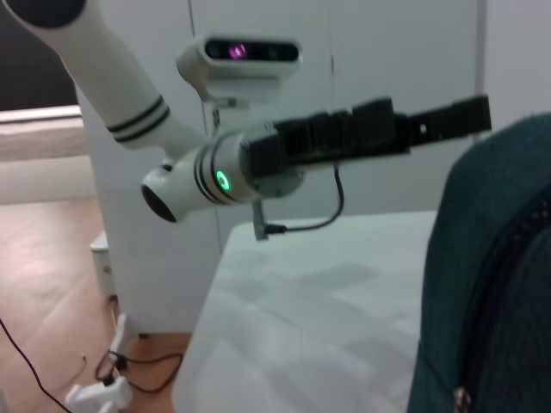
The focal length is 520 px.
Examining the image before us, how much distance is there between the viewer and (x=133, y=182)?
155.0 cm

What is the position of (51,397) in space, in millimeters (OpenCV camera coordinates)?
(-752, 619, 1721)

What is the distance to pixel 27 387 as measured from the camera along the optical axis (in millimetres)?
1780

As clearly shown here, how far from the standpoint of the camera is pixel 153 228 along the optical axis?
161.5cm

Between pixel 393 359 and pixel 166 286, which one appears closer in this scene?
pixel 393 359

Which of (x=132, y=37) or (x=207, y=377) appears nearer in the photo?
(x=207, y=377)

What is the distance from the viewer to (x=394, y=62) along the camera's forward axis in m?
1.133

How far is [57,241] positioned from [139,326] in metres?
1.478

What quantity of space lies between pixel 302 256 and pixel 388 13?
0.722 meters

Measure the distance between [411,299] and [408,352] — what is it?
8.7 centimetres

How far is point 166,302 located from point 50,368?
52.4cm

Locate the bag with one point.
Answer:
[494,285]

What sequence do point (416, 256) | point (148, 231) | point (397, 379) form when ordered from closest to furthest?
1. point (397, 379)
2. point (416, 256)
3. point (148, 231)

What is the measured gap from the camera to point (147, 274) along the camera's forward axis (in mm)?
1713

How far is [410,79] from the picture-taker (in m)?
1.138

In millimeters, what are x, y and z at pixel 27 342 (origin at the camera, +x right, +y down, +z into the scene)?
(-989, 525, 2048)

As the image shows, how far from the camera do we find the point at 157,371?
5.869 ft

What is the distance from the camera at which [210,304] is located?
494mm
